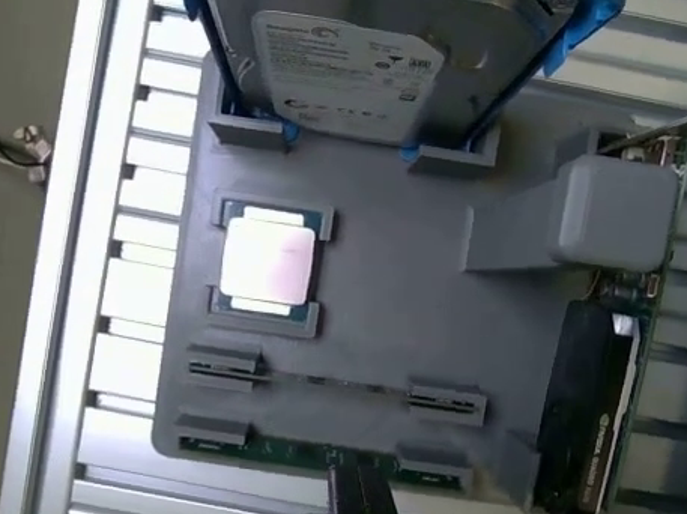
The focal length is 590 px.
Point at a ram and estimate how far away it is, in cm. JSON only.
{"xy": [287, 450], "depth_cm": 29.2}
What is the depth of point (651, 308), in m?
0.222
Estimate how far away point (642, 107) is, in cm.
30.1
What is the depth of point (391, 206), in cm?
29.6
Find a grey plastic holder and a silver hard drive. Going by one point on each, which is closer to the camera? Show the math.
Grey plastic holder: at (402, 313), depth ≈ 29.9 cm
Silver hard drive: at (355, 57), depth ≈ 19.3 cm
Depths: 19.3 < 29.9
Answer: silver hard drive
